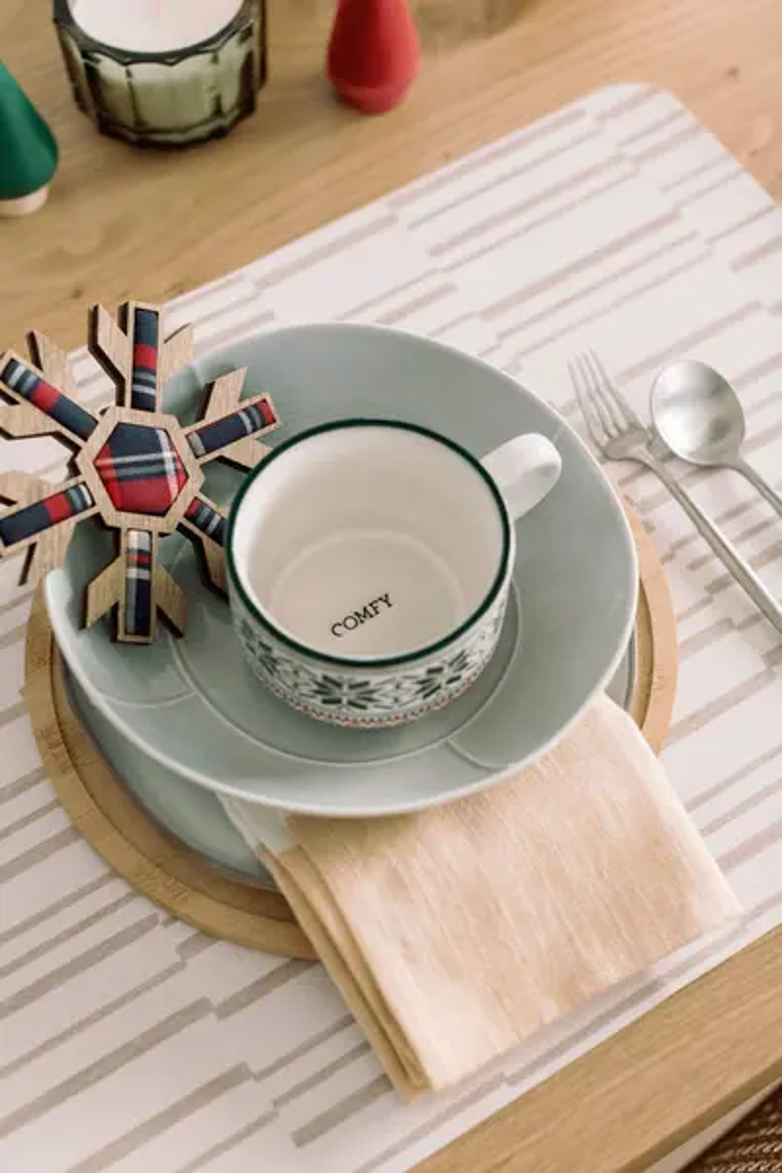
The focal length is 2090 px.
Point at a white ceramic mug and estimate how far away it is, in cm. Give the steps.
Position in the image: (376, 564)
Endpoints: (262, 681), (532, 434)
Span in pixels = sqrt((532 - 262)**2 + (681 - 434)**2) = 366 px
Physical span ~ 13.8 cm
Depth = focal length * physical span / span in pixels = 2090 * 13.8 / 366 = 78.8 cm
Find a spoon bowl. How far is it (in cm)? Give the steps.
Position in the image: (698, 413)
Endpoints: (667, 366), (732, 466)
Span in pixels = sqrt((732 - 667)**2 + (466 - 366)**2) = 119 px
Physical span ~ 5.2 cm
Depth = focal length * physical span / span in pixels = 2090 * 5.2 / 119 = 91.3 cm
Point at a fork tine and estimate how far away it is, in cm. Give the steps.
Position in the image: (587, 401)
Endpoints: (573, 360), (601, 450)
Span in pixels = sqrt((601 - 573)**2 + (450 - 360)**2) = 94 px
Physical span ~ 4.1 cm
Depth = focal length * physical span / span in pixels = 2090 * 4.1 / 94 = 91.2 cm
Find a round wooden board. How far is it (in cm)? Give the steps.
Position in the image: (178, 861)
Endpoints: (79, 825), (671, 667)
Span in pixels = sqrt((671 - 79)**2 + (825 - 667)**2) = 613 px
Physical span ~ 23.7 cm
Depth = focal length * physical span / span in pixels = 2090 * 23.7 / 613 = 80.8 cm
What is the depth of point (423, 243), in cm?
98.0
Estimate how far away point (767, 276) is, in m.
0.967
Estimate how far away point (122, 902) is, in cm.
80.6
